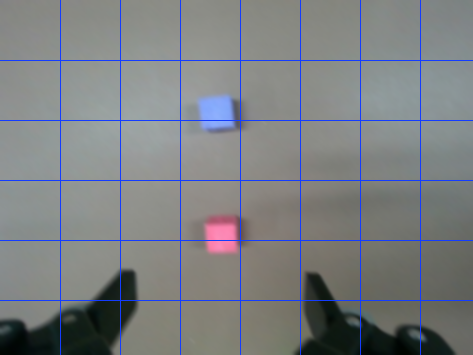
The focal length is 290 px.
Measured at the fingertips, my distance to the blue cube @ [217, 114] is 42 centimetres.
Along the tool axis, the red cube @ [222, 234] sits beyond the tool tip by 40 centimetres.
